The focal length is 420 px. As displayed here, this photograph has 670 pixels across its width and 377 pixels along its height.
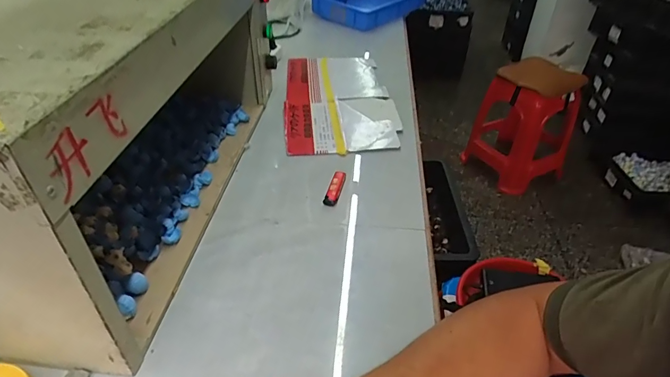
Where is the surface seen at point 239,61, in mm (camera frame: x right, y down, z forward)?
(-178, -236, 778)

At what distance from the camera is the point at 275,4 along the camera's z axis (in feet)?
4.180

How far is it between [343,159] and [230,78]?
270 mm

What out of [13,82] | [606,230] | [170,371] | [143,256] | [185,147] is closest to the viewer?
[13,82]

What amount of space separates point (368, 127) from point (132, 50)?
47.0 centimetres

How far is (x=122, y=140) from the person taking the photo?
378mm

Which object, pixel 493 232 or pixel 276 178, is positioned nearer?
pixel 276 178

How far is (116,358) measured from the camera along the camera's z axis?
412 mm

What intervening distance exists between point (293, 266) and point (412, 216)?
189 mm

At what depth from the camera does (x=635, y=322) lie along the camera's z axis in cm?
32.7

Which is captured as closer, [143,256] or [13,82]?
[13,82]

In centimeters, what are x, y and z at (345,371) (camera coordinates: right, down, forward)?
(1.1, 19.2, 44.0)

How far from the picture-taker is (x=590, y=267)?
1458mm

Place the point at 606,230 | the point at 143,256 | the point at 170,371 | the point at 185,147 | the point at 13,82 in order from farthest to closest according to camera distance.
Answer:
the point at 606,230
the point at 185,147
the point at 143,256
the point at 170,371
the point at 13,82

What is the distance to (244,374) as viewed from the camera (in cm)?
43.2

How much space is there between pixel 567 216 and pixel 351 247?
4.549 ft

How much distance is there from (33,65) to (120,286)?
253 mm

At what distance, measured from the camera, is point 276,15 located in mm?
1197

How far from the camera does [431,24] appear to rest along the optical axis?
86.55 inches

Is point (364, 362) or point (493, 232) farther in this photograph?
point (493, 232)

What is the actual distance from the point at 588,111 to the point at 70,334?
2.302m

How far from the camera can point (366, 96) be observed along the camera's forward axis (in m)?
0.897

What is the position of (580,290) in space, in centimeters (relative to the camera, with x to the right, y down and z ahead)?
(23.0, 9.6, 39.3)
